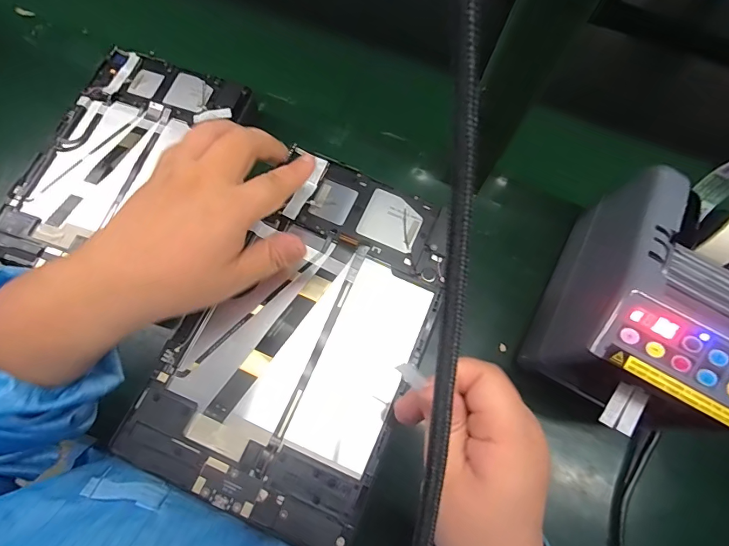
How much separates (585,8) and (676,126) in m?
1.158

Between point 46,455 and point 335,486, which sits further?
point 46,455

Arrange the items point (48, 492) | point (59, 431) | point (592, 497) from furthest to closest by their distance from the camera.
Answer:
point (592, 497), point (59, 431), point (48, 492)

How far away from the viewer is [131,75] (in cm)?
41.2

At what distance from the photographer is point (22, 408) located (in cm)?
20.2

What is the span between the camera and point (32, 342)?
20.3 centimetres

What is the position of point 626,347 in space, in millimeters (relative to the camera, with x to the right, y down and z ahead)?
(162, 47, 261)

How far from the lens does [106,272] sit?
0.203m

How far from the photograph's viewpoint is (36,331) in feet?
0.654

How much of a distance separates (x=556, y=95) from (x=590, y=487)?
4.062 feet

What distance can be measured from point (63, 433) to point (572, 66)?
1.437m

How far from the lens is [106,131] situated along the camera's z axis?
1.265 feet

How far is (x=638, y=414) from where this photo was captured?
0.281 metres

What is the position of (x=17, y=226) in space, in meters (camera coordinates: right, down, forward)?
(-0.288, -0.038, 0.338)

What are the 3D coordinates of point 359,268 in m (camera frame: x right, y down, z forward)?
(-0.004, -0.002, 0.286)

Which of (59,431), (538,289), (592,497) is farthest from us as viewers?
(538,289)

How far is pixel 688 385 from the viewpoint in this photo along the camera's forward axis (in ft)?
0.841

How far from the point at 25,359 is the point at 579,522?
0.406 metres

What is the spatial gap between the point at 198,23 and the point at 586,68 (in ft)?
3.460

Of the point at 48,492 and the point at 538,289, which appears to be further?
the point at 538,289

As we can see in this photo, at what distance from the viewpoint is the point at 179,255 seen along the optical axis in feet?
0.689

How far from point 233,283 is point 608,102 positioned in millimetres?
1380

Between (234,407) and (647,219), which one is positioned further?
(647,219)
